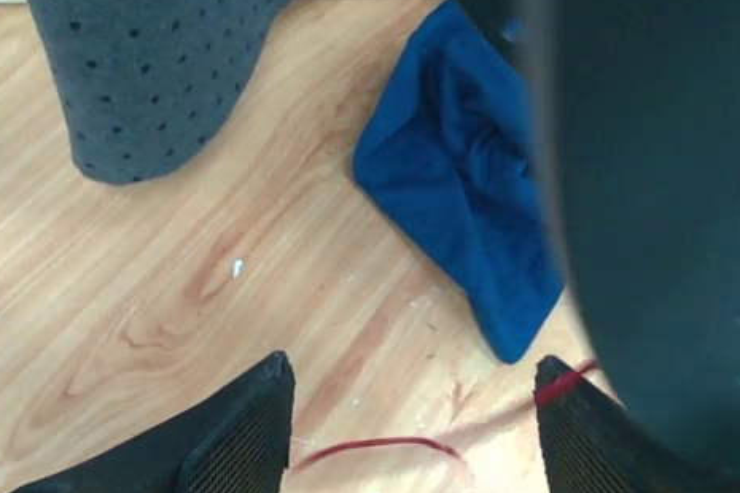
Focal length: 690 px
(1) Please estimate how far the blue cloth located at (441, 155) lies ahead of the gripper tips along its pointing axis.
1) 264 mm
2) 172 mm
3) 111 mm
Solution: 1) 264 mm
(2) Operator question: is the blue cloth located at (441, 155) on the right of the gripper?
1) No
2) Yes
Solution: 2) Yes
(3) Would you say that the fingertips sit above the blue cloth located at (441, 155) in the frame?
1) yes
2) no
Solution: 2) no
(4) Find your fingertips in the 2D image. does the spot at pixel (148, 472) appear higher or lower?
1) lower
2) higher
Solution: 1) lower
